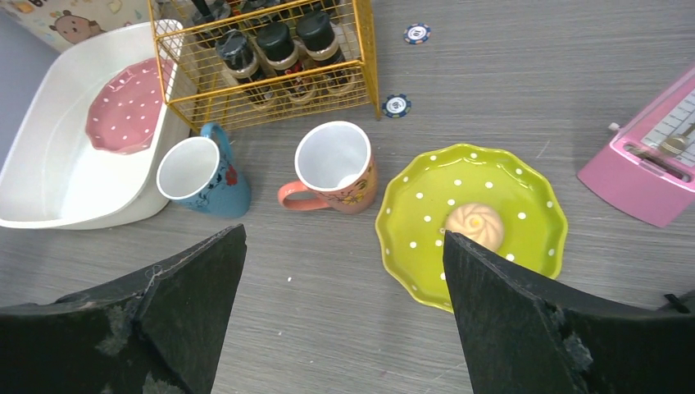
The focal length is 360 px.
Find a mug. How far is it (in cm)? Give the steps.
Location: (196, 163)
Edge pixels: (182, 141), (216, 215)
Span in the image = sqrt((216 - 182)^2 + (215 - 141)^2) = 81 px
True span: about 9.8 cm
Depth = focal length * true span / span in the image = 360 * 9.8 / 81 = 43.6 cm
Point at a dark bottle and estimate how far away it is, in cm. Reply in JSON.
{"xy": [274, 38], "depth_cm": 40.1}
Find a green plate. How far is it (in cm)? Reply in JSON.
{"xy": [456, 176], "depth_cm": 42.1}
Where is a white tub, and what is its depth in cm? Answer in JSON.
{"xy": [73, 186], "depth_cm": 59.0}
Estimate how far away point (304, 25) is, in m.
0.394
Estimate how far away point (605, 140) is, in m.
0.403
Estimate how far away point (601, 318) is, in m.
0.058
